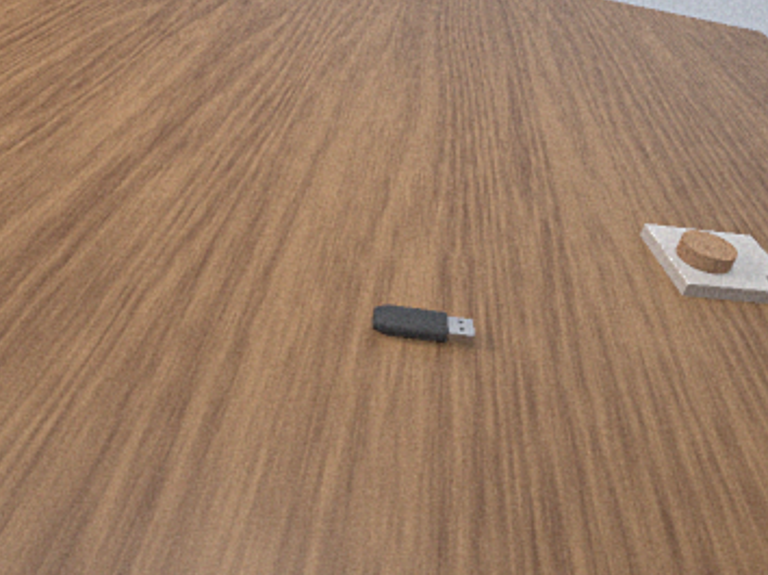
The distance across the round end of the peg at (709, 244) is 3.1 cm.
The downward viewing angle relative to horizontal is 34°.
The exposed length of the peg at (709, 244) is 0.9 cm.
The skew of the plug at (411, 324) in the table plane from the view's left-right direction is 1°.
